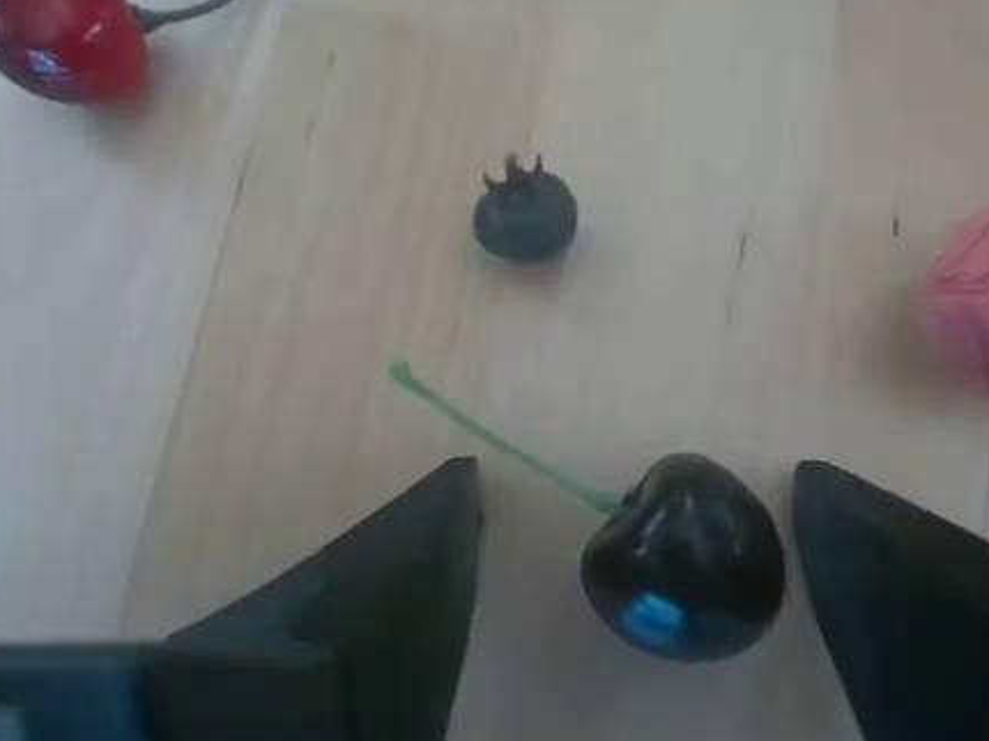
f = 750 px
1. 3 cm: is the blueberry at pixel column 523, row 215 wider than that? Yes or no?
No
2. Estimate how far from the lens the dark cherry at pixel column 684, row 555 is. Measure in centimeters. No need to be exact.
9
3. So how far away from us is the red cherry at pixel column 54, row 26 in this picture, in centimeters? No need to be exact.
11
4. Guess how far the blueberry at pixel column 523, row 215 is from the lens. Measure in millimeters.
106
